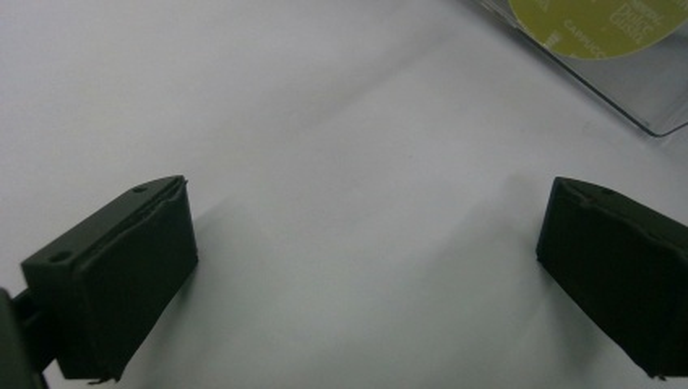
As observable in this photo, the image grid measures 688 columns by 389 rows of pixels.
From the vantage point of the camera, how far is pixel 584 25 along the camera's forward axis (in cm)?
10.3

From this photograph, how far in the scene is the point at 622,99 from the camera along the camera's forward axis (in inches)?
4.53

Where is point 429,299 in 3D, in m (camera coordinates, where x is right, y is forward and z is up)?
(0.022, 0.089, -0.027)

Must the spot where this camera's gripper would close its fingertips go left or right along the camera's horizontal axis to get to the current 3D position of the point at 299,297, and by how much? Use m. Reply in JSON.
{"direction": "left", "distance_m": 0.022}

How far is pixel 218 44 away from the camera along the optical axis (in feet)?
0.407

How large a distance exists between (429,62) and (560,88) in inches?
1.76

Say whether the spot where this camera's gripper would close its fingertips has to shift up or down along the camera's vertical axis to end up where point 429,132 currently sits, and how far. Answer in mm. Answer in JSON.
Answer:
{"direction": "up", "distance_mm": 26}

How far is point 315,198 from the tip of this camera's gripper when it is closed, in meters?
0.022

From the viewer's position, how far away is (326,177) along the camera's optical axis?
103mm

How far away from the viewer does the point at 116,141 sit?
108 millimetres

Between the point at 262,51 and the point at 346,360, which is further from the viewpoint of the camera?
the point at 262,51

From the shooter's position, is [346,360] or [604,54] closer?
[346,360]

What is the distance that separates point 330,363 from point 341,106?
0.247 feet

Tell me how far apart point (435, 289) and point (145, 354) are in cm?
7.3

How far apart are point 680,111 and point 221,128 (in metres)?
0.148

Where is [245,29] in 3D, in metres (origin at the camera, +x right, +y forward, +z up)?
(-0.035, 0.127, 0.060)

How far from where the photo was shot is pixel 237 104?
0.114 m

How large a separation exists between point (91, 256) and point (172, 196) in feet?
0.072

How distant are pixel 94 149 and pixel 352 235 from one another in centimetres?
8.3

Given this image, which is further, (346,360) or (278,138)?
(278,138)

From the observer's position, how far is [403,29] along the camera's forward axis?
12.7 cm

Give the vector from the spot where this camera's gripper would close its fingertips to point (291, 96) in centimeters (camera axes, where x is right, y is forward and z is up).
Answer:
(-2.7, 0.2, 3.9)

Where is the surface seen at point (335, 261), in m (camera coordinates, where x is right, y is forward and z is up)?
(-0.002, 0.094, -0.018)

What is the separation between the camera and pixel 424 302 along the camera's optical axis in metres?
0.089

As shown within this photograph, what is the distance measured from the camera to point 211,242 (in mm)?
96
